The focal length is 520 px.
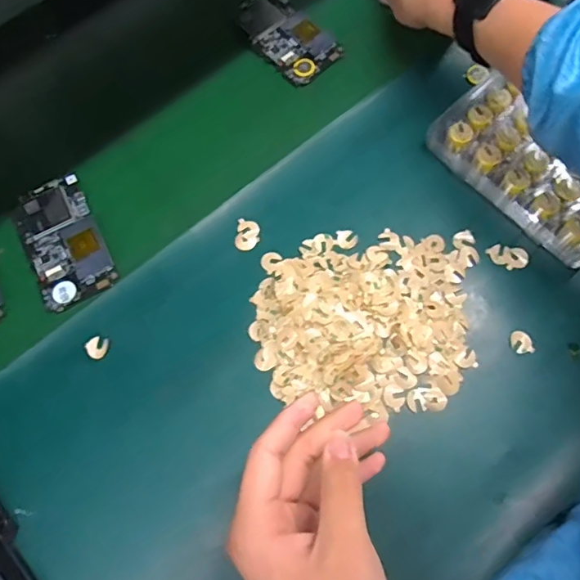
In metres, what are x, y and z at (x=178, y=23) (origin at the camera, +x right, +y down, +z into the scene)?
(-0.168, -0.404, 0.787)

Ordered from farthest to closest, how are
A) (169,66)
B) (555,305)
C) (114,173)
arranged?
(169,66) → (114,173) → (555,305)

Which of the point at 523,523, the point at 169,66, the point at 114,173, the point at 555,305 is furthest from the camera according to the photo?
the point at 169,66

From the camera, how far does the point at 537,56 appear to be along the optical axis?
1.063 feet

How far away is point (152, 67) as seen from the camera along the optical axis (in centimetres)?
79.8

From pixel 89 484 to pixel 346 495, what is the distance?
0.746 ft

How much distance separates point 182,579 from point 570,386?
12.73 inches

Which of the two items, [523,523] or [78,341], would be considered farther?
[78,341]

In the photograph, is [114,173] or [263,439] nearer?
[263,439]

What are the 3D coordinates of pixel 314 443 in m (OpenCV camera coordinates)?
(0.015, 0.093, 0.317)

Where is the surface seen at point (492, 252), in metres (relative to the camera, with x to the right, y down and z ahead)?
(0.173, -0.032, 0.436)

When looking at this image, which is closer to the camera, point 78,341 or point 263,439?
point 263,439

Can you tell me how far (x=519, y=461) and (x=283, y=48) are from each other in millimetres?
439

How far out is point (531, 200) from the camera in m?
0.424

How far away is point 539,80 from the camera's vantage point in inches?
12.94

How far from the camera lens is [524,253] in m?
0.432

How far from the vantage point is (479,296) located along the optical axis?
1.396 feet

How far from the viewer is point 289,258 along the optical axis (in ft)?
1.464

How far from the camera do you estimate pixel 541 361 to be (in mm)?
405

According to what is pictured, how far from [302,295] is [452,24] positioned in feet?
0.802

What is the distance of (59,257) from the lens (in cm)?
47.5

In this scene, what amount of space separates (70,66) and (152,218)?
40.6 centimetres

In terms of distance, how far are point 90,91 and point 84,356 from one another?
1.631 feet
